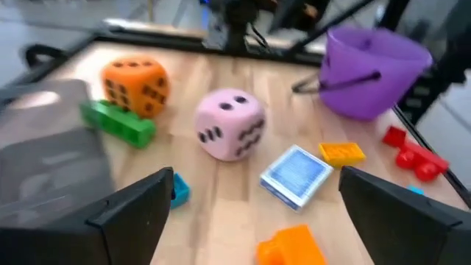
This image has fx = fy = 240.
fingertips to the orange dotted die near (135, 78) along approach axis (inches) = 10.6
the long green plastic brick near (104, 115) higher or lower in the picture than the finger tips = higher
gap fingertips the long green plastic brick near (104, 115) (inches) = 12.9
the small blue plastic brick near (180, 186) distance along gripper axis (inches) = 6.0
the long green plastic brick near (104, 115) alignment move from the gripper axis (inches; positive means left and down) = [8.3, 1.5]
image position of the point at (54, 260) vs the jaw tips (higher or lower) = lower
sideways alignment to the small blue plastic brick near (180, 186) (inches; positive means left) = 3.1
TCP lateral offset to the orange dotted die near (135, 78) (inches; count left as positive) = 6.6
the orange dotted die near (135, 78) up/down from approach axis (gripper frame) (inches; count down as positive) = -0.5
